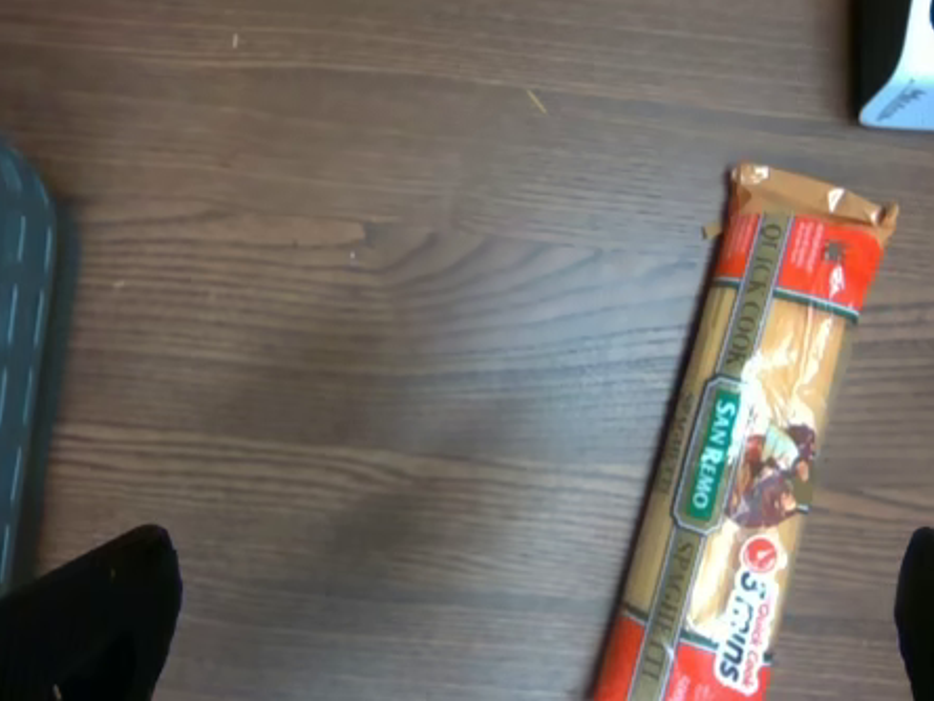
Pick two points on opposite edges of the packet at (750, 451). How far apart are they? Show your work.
Physical size: about 7.4 cm
Edge pixels: (670, 430), (812, 468)
Size in the image = sqrt((812 - 670)^2 + (468 - 430)^2) = 147 px
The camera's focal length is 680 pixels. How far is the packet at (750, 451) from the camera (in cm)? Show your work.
Depth = focal length * physical size / size in the image = 680 * 7.4 / 147 = 34.2 cm
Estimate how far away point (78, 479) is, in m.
0.361
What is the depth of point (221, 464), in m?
0.367
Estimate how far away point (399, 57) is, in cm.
39.3
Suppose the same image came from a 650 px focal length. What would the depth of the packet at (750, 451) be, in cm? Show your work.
Depth = focal length * physical size / size in the image = 650 * 7.4 / 147 = 32.7 cm
